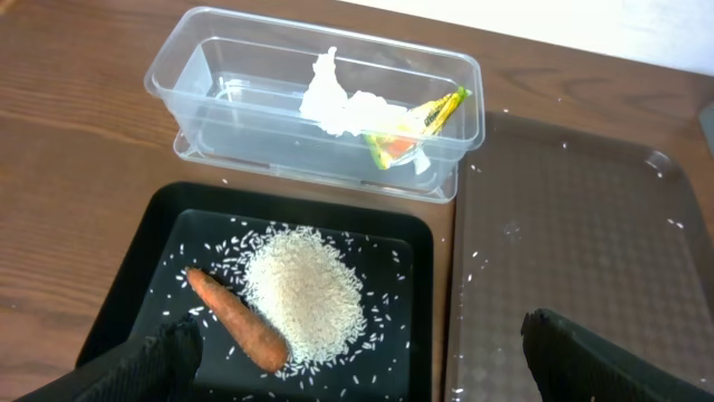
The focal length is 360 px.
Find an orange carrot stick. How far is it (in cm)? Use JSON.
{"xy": [233, 319], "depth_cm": 30.7}
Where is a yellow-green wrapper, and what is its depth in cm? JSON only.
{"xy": [430, 115], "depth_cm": 41.8}
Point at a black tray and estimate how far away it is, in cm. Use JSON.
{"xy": [146, 268], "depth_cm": 33.5}
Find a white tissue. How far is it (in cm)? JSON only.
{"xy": [334, 101], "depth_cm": 43.0}
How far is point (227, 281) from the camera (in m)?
0.346
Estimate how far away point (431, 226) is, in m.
0.403
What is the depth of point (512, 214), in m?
0.420
